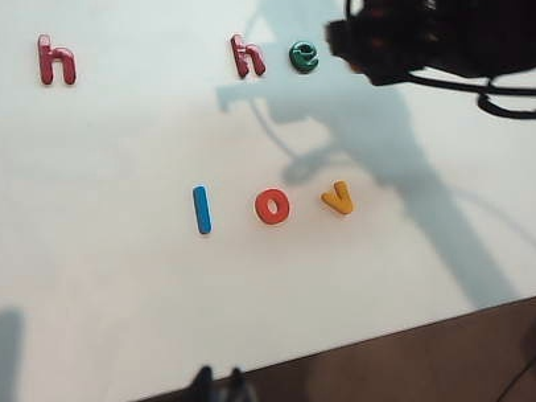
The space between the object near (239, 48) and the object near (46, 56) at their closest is 112 mm.
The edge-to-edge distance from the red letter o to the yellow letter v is 28 mm.
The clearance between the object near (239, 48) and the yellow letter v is 98 mm.
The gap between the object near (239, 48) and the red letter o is 86 mm.
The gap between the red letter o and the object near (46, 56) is 143 mm.
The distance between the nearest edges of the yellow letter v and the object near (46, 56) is 189 mm.
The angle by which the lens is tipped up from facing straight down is 26 deg.
